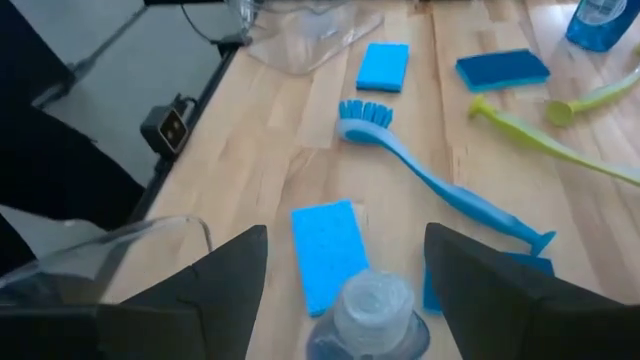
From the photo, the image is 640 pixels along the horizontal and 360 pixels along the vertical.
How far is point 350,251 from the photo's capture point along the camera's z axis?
299mm

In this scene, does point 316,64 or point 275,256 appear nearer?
point 275,256

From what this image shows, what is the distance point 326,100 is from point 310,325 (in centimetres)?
29.9

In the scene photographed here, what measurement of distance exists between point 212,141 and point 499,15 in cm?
52.3

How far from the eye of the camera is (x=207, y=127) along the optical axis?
0.45 m

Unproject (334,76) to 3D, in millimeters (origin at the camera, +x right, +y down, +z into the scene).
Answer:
(26, -160, 490)

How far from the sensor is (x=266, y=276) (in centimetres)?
30.7

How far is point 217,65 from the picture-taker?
0.55 metres

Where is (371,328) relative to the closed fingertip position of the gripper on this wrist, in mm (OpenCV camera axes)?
(10, 37, 13)

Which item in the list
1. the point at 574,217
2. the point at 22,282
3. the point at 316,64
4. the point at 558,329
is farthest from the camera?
the point at 316,64

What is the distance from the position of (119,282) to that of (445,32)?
579 mm

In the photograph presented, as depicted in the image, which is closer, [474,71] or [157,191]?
[157,191]

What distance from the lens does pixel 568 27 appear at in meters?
0.49

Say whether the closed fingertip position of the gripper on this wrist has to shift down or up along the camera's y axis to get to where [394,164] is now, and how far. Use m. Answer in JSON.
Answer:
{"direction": "up", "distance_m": 0.039}

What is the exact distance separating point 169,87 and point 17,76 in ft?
2.73

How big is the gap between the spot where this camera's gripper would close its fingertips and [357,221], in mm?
212

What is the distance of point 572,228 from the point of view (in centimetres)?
30.6

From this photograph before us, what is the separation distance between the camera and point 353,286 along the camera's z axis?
0.13 meters

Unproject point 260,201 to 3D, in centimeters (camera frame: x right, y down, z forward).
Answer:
(-6.3, 2.2, 36.2)

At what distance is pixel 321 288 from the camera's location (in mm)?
279

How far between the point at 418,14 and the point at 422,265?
1.579 ft

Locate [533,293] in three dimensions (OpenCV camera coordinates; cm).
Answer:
(4.2, 2.2, 6.2)

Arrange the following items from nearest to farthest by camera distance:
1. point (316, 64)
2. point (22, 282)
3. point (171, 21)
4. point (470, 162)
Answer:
point (22, 282) → point (470, 162) → point (316, 64) → point (171, 21)

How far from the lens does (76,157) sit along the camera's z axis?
0.76 m

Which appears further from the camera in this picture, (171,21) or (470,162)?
(171,21)

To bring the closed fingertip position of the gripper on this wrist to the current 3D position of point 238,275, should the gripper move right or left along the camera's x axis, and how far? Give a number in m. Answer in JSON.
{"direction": "left", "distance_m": 0.029}
